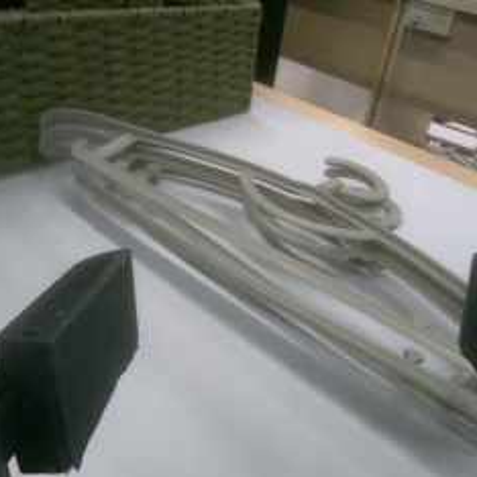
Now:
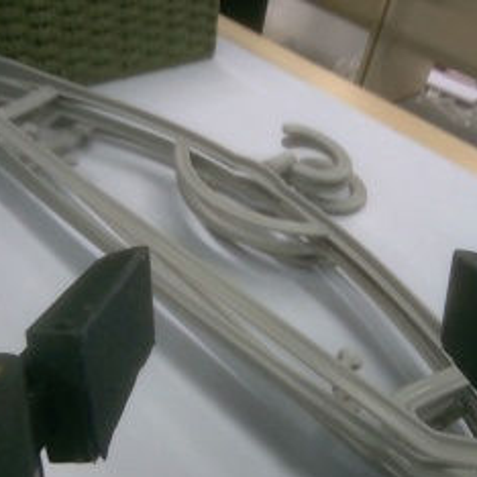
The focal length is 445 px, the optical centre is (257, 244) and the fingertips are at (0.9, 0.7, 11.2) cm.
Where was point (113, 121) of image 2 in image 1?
[183, 160]
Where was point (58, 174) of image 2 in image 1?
[147, 200]
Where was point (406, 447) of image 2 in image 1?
[471, 413]
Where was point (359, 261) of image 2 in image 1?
[412, 258]
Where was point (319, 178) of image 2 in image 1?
[362, 198]
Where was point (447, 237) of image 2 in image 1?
out of view
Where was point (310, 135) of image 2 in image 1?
[350, 166]
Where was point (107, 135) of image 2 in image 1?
[173, 174]
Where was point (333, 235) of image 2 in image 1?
[385, 239]
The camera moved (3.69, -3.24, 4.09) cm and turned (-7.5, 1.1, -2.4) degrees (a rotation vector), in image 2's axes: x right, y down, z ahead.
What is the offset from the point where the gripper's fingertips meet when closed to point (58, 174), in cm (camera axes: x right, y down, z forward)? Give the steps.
Same point in image 1: (147, 200)
Lens distortion: small
Without the rotation = (147, 200) rotated by (7.5, -1.1, 2.4) degrees = (139, 135)
Parallax in x = 139 - 58 = 81 px
Pixels from centre = 139 - 257 = -118 px
Depth = (focal length * move right - pixels from centre * move ahead) / parallax = (445 * 3.69 - (-118) * 4.09) / 81 = (1642.05 - (-482.62)) / 81 = 2124.67 / 81 = 26.2 cm
Right of the camera = (x - centre x) * depth / focal length = (58 - 257) * 26.2 / 445 = -11.7 cm
Down from the camera = (y - centre y) * depth / focal length = (174 - 244) * 26.2 / 445 = -4.1 cm
Offset = (right, down, depth) - fingertips = (-11.7, -4.1, 26.2) - (0.9, 0.7, 11.2) = (-12.6, -4.8, 15.0) cm
Between the fingers? no
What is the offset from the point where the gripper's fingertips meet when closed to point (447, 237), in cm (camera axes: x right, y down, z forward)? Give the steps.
Same point in image 1: out of view, so can't triangulate
Estimated depth ≈ 32.2 cm
Right of the camera = (x - centre x) * depth / focal length = (447 - 257) * 32.2 / 445 = 13.7 cm
Down from the camera = (y - centre y) * depth / focal length = (237 - 244) * 32.2 / 445 = -0.5 cm
Offset = (right, down, depth) - fingertips = (13.7, -0.5, 32.2) - (0.9, 0.7, 11.2) = (12.8, -1.2, 21.0) cm
Between the fingers? no
